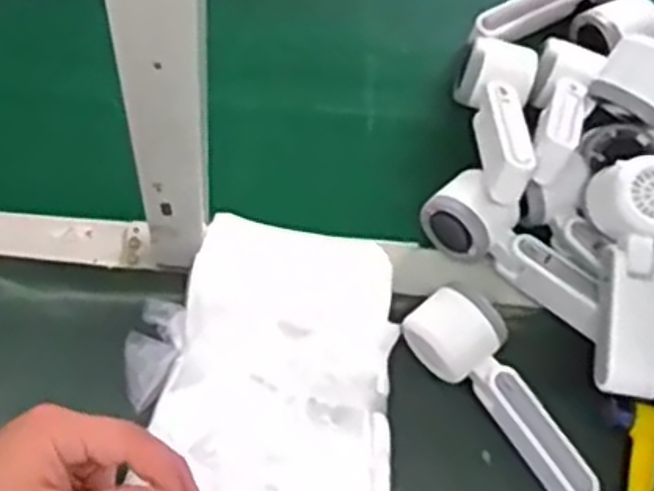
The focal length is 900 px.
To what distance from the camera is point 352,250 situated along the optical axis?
68.8 cm

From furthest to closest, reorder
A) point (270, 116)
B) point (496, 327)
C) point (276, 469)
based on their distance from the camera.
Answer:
point (270, 116) → point (496, 327) → point (276, 469)

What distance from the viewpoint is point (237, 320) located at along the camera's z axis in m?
0.656

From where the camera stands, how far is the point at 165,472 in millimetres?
424

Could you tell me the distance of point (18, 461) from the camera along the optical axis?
15.70 inches

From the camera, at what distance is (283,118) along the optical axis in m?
0.785

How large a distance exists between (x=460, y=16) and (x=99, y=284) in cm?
40.1

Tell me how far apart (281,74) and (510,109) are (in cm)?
19.4

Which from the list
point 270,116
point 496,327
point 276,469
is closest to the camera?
point 276,469

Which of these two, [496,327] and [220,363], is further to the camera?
[496,327]

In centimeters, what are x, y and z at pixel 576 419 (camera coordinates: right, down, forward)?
(18.1, 12.8, 74.2)

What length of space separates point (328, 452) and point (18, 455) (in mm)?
290

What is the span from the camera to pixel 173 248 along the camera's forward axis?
664 millimetres

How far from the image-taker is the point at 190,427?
2.062 ft

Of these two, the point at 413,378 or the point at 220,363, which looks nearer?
the point at 220,363

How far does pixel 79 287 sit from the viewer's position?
0.703 metres

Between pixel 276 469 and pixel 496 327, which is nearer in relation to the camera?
pixel 276 469

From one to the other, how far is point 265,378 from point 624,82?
1.176ft

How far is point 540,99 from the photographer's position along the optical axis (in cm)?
78.6

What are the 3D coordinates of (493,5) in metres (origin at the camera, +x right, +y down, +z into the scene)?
(0.145, -0.215, 0.826)

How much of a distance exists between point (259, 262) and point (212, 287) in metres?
0.039

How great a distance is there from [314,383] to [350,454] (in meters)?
0.052

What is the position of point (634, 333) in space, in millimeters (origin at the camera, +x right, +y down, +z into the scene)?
(213, 59, 706)
